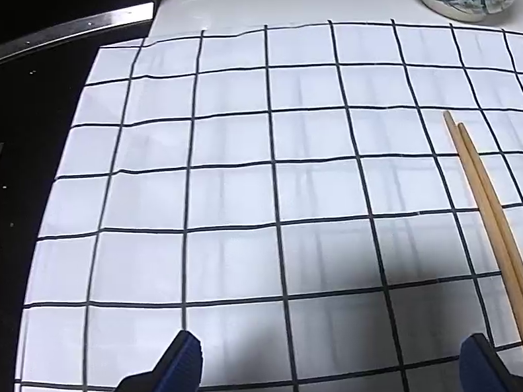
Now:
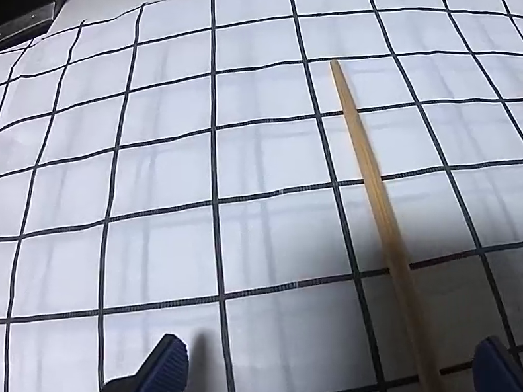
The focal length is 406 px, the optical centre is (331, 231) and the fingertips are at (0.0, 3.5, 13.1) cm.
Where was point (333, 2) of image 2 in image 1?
[431, 55]
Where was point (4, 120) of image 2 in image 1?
[134, 117]
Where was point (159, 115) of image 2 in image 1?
[305, 138]
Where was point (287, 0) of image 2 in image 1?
[395, 48]
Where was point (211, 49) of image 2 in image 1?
[339, 85]
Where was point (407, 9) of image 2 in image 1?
[487, 69]
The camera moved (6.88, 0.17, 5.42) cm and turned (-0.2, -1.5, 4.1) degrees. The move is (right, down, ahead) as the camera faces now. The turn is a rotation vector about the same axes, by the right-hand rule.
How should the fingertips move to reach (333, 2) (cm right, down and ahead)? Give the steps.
In image 1: (431, 55)
Lens distortion: too large to triangulate
Depth ≈ 21.2 cm
Right of the camera ≈ 0.1 cm
Down from the camera ≈ -13.5 cm
From the fingertips = (right, down, depth) - fingertips = (0.1, -13.5, 21.2) - (0.0, 3.5, 13.1) = (0.1, -17.0, 8.1) cm
Between the fingers? no
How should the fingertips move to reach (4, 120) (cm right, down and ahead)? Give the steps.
In image 1: (134, 117)
Lens distortion: too large to triangulate
Depth ≈ 17.3 cm
Right of the camera ≈ -19.0 cm
Down from the camera ≈ -6.5 cm
From the fingertips = (right, down, depth) - fingertips = (-19.0, -6.5, 17.3) - (0.0, 3.5, 13.1) = (-19.0, -10.0, 4.2) cm
Between the fingers? no
